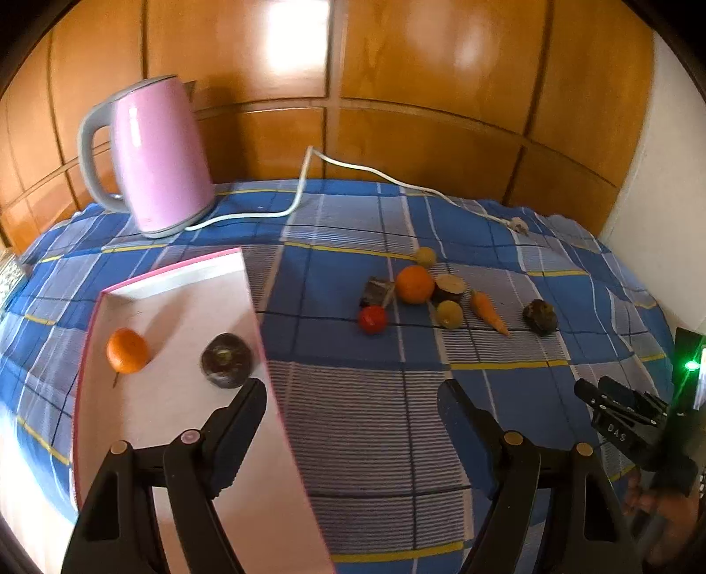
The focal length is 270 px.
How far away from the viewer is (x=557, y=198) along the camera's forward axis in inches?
18.40

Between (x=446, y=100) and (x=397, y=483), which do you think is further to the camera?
(x=446, y=100)

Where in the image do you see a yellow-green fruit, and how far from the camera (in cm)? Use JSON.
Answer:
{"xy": [449, 313], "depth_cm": 25.2}

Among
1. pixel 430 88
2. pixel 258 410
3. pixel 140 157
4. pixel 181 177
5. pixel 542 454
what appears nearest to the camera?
pixel 542 454

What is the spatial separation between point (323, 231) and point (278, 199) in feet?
0.393

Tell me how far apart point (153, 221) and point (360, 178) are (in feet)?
1.219

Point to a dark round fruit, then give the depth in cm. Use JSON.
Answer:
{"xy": [539, 316], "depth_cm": 25.8}

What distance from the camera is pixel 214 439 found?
0.226 feet

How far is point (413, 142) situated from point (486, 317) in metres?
0.353

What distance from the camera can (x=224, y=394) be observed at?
0.619 ft

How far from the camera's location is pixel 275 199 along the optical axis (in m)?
0.400

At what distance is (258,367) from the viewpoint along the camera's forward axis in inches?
7.95

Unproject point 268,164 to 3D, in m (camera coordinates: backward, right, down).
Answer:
(-0.454, -0.159, -0.275)

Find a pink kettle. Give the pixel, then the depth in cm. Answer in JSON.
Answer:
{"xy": [157, 154], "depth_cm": 25.0}

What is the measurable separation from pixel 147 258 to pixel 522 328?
0.495 metres

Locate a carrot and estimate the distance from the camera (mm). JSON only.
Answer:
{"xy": [487, 312], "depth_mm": 264}

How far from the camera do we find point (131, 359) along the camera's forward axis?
0.171m

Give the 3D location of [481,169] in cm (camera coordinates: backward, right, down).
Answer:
(-45.0, 26.2, -27.9)

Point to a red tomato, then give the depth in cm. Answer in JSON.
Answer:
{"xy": [373, 318], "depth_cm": 23.8}

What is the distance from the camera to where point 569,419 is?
18.8 cm

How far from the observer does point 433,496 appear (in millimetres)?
149

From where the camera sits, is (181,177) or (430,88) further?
(430,88)

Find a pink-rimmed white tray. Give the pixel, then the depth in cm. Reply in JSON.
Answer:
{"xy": [176, 419], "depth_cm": 16.8}
